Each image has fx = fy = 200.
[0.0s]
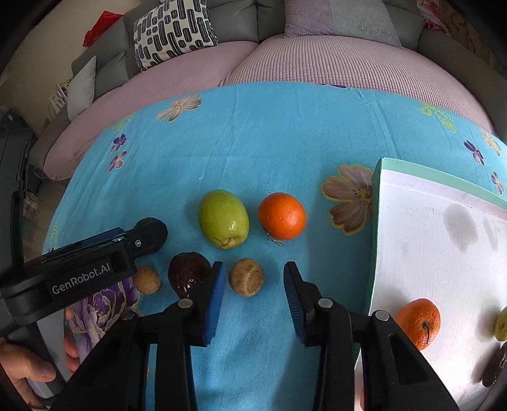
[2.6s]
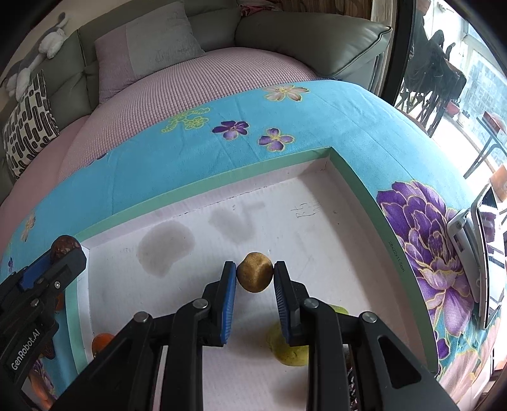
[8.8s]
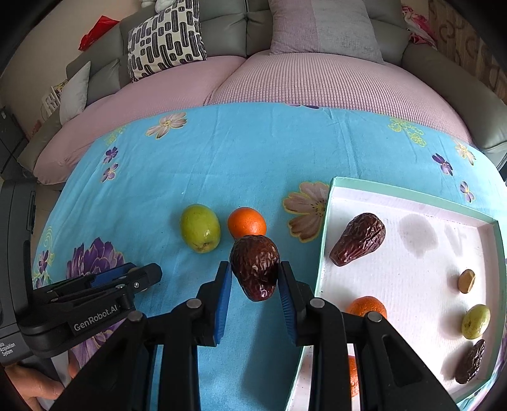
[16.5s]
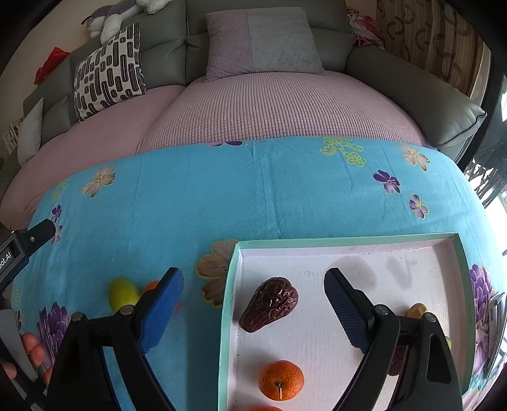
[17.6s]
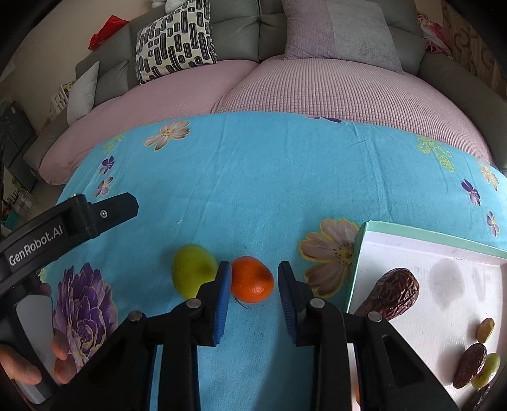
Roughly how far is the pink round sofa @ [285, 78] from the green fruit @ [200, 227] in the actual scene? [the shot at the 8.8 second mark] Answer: 0.397 m
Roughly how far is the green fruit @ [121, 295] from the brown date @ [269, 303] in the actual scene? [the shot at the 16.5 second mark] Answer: 0.142 m
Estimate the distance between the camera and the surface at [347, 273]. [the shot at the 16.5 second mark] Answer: 0.174 m
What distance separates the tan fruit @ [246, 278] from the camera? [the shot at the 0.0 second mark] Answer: 0.125 m
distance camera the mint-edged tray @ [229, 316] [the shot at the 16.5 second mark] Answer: 0.141 m
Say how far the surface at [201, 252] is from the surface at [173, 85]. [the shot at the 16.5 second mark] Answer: 0.838 m
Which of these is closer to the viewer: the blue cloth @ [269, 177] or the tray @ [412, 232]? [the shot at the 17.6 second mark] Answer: the tray
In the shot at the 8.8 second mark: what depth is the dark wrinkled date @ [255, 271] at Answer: 0.115 m
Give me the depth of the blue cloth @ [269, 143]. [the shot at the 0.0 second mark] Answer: 0.199 m
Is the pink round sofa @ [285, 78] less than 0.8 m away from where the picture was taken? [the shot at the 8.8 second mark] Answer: yes
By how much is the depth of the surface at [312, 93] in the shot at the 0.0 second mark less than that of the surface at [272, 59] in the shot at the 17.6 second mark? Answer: 0.316 m
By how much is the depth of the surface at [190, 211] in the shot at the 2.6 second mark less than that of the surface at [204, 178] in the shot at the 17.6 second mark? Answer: 0.039 m
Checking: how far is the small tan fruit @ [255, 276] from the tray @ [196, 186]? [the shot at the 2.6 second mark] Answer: 0.091 m
